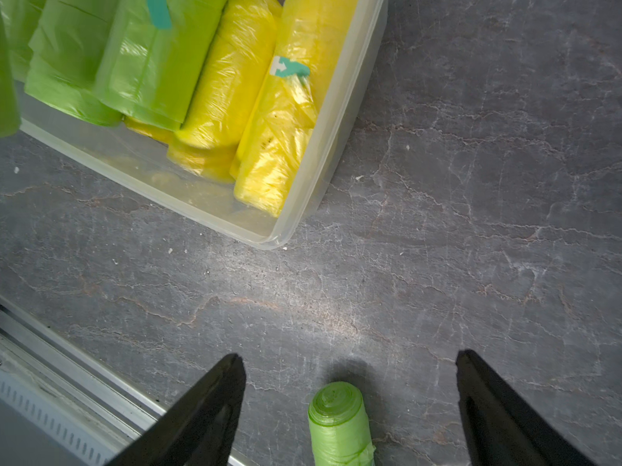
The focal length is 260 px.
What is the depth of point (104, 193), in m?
0.29
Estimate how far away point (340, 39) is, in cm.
14.2
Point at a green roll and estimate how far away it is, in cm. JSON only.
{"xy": [338, 419], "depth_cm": 21.0}
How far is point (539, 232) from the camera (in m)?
0.21
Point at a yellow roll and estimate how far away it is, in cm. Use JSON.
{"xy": [315, 21], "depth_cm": 14.1}
